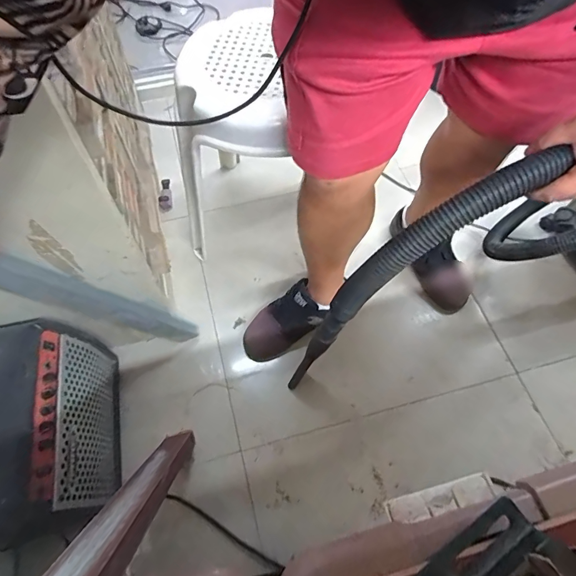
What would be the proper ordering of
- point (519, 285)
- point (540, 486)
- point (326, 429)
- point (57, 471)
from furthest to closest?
point (519, 285) → point (326, 429) → point (57, 471) → point (540, 486)

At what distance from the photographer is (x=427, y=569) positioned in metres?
0.37

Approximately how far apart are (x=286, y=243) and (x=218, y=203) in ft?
0.74

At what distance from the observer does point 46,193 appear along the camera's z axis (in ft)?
1.52

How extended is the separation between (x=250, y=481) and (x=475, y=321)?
60.7 centimetres

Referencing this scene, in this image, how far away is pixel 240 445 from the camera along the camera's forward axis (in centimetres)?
80.3

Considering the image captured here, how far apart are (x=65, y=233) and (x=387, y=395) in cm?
68.2

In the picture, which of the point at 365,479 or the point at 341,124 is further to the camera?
the point at 365,479

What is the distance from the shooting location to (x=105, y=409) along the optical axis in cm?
75.8

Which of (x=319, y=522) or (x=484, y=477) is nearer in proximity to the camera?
(x=484, y=477)

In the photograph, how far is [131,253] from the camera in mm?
608

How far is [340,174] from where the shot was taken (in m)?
0.53

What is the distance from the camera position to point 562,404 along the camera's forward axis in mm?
871

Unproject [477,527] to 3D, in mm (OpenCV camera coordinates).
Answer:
(172, 218, 386)

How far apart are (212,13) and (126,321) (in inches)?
59.74

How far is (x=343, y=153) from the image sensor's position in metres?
0.51

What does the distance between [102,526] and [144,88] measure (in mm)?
1211

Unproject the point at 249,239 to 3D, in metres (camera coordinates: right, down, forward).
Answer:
(-0.100, -0.125, 1.012)

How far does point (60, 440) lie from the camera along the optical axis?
1.992ft

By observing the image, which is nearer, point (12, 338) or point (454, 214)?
point (454, 214)

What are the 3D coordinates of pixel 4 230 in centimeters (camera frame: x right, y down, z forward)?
(-35.8, -7.3, 48.4)

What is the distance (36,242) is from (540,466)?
941 mm

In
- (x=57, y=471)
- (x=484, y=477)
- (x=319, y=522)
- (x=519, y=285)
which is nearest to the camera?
(x=484, y=477)
